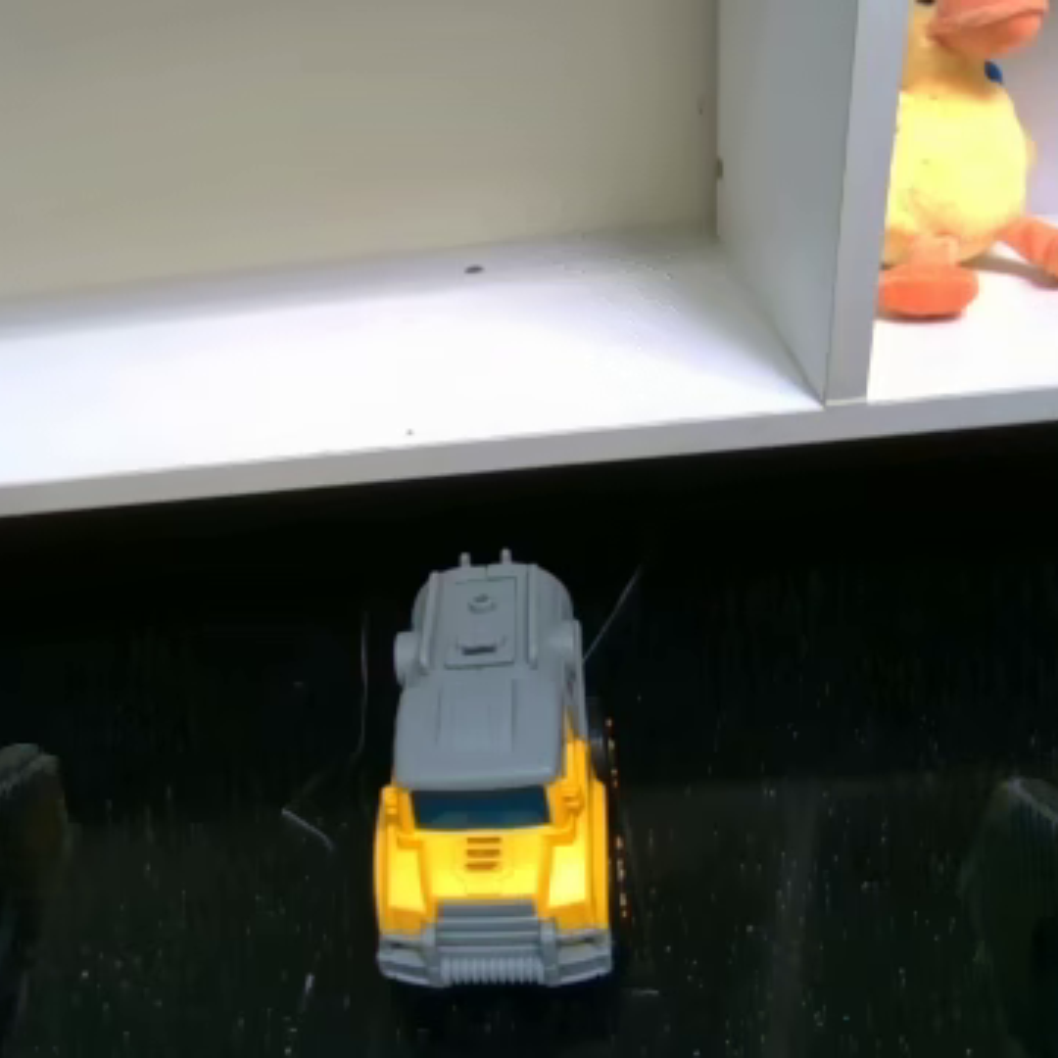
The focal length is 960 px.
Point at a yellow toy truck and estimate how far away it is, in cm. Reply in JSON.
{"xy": [495, 803], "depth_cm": 22.4}
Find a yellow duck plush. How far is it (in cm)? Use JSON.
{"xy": [965, 148], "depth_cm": 34.3}
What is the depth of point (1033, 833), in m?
0.088
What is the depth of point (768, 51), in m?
0.325
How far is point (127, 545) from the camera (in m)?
0.456
